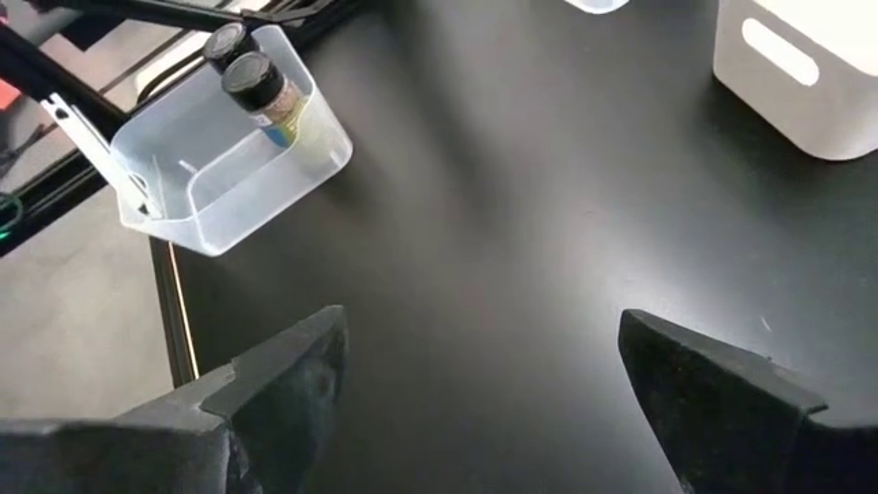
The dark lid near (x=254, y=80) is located 32.5 cm from the end effector's fingertips.
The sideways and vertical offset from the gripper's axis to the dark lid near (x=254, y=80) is 16.1 cm left and 5.9 cm up.
